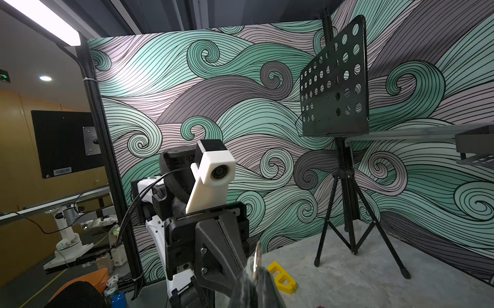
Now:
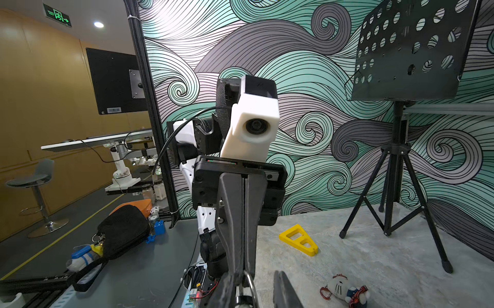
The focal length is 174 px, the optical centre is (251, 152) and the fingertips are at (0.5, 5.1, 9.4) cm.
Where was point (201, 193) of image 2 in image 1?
[178, 255]
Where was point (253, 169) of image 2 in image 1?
[219, 212]
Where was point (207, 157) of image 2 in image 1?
[177, 217]
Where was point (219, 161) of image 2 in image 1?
[188, 216]
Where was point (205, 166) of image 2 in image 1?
[179, 223]
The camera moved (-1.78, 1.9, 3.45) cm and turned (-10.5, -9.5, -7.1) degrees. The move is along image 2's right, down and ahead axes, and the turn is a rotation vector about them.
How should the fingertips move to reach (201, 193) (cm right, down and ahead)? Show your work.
Same point in image 1: (178, 255)
Lens distortion: small, but non-square pixels can throw off triangulation
Depth ≈ 18.8 cm
Right of the camera ≈ -5.4 cm
Down from the camera ≈ 4.2 cm
From the fingertips = (right, down, depth) − fingertips = (-5.4, 4.2, 18.8) − (0.5, 5.1, 9.4) = (-5.9, -0.9, 9.4) cm
Is that point where the fingertips would close? no
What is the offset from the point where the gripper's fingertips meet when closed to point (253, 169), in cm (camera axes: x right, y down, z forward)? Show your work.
Same point in image 1: (219, 212)
Lens distortion: small
Without the rotation = (219, 212) rotated by (10.5, 9.5, 7.1) degrees = (244, 175)
Disparity in x = 244 − 253 = -9 px, too small to triangulate
Depth ≈ 17.1 cm
Right of the camera = (x − centre x) × depth / focal length = (253 − 251) × 17.1 / 174 = 0.2 cm
Down from the camera = (y − centre y) × depth / focal length = (169 − 152) × 17.1 / 174 = 1.7 cm
From the fingertips = (right, down, depth) − fingertips = (0.2, 1.7, 17.1) − (0.5, 5.1, 9.4) = (-0.3, -3.4, 7.7) cm
Is that point where the fingertips would close? no
